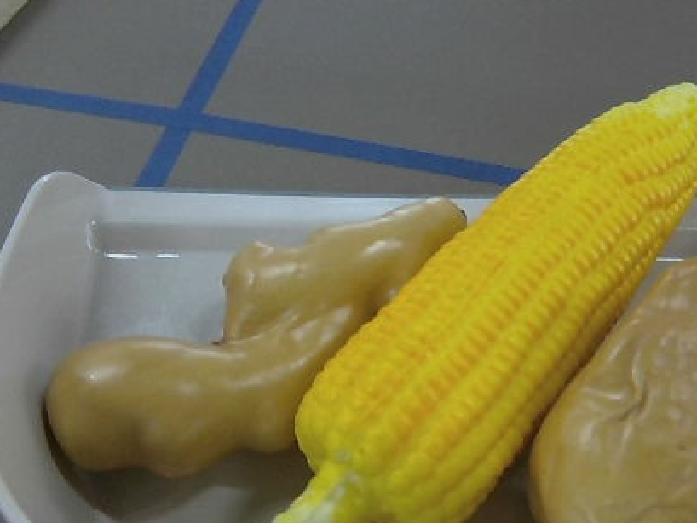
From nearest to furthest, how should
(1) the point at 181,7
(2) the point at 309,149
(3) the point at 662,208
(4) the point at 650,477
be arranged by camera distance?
(4) the point at 650,477, (3) the point at 662,208, (2) the point at 309,149, (1) the point at 181,7

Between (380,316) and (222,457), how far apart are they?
2.15 inches

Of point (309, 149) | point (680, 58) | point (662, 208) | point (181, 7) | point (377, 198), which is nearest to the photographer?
point (662, 208)

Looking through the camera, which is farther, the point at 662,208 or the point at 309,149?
the point at 309,149

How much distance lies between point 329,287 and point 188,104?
0.455 ft

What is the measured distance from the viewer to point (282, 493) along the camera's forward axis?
20.9 cm

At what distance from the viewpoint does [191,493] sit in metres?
0.21

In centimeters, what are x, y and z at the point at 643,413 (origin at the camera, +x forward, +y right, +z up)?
(16.9, 6.5, -3.3)

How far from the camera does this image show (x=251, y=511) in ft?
0.68

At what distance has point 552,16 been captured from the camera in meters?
0.35

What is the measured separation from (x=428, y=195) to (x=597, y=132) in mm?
73

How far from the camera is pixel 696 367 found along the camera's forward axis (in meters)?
0.17

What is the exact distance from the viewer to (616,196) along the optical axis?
20.8 cm

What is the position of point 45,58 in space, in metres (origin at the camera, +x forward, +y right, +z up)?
(0.333, -0.123, 0.082)

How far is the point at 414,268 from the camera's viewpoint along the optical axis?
211mm

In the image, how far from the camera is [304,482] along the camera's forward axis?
211 millimetres

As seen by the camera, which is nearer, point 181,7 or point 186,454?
point 186,454

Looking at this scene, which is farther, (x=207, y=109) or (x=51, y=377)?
(x=207, y=109)

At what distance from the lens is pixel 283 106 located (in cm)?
31.4

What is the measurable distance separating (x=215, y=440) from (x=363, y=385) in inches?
1.65

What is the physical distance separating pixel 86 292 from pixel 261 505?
0.294 ft

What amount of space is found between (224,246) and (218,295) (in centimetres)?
2.0

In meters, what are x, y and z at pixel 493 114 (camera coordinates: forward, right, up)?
(0.309, 0.056, 0.057)
